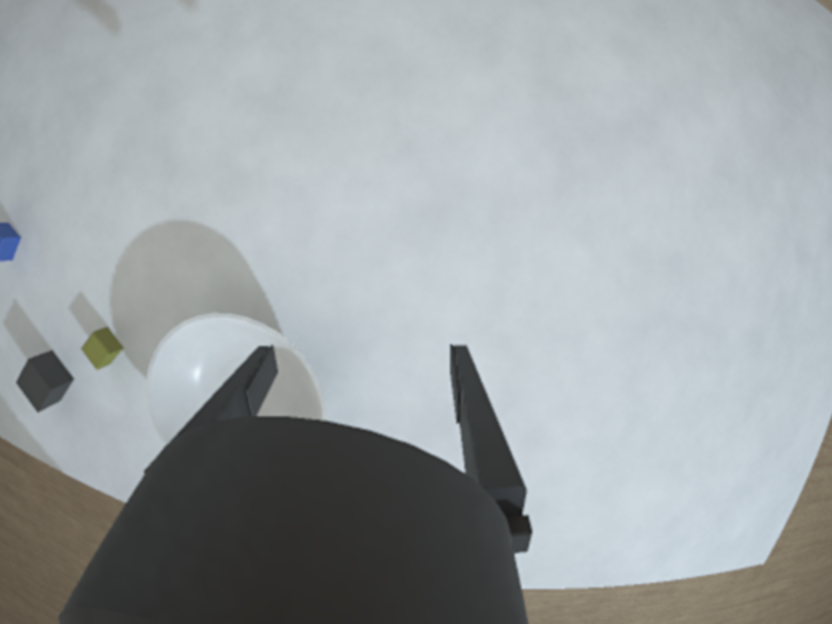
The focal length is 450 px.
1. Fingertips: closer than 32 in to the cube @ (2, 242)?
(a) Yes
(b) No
a
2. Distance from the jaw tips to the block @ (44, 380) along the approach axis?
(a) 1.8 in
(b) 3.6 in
b
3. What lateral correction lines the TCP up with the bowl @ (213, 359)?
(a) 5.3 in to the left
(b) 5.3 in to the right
a
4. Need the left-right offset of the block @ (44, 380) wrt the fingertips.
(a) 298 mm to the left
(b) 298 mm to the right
a
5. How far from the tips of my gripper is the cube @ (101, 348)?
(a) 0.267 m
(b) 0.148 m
a
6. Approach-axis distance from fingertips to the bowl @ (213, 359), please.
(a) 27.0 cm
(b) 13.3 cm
b
